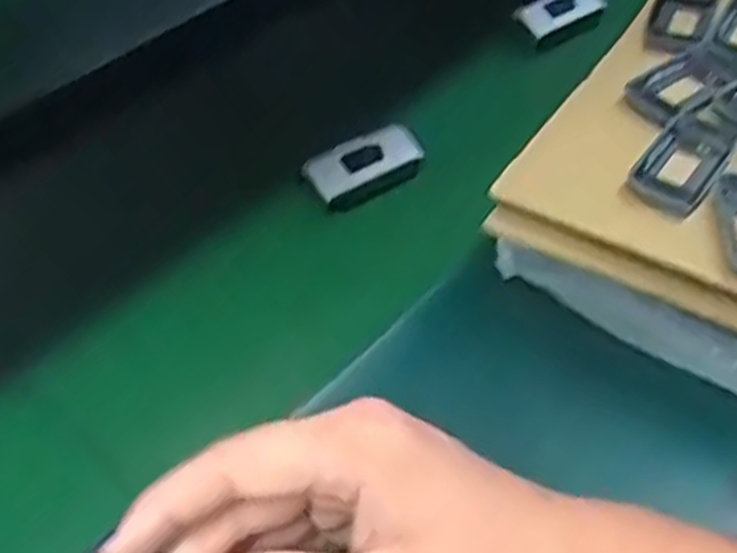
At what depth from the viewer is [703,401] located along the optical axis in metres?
0.49

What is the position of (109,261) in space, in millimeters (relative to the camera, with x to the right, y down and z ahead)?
(-300, -18, 1130)

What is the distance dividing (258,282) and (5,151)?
22.83 inches

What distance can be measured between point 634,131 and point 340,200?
178mm

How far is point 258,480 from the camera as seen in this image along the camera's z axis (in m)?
0.31

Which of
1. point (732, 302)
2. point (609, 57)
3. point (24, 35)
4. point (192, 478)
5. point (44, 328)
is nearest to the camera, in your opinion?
point (192, 478)

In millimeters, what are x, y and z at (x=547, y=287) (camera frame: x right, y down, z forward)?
(96, 6, 515)

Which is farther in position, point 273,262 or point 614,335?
point 273,262

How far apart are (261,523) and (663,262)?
0.24m

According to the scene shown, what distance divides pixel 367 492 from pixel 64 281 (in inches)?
34.25

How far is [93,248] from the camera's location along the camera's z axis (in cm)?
112.1

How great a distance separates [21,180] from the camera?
1065 millimetres

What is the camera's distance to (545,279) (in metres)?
0.52

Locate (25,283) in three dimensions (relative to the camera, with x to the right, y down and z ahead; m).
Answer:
(-0.375, 0.008, 1.073)

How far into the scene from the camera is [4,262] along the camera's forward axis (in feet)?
3.47

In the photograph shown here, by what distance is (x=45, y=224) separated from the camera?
108.7 cm

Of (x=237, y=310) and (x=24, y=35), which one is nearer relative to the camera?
(x=237, y=310)

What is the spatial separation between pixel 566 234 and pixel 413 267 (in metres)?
0.09

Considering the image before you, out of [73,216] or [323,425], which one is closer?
[323,425]

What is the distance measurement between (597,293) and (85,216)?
0.75 m

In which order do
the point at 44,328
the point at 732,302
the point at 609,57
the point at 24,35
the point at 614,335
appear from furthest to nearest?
the point at 44,328 > the point at 24,35 > the point at 609,57 > the point at 614,335 > the point at 732,302

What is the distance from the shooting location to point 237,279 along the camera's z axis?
59.0 cm

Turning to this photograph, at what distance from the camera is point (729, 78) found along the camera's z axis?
548 mm
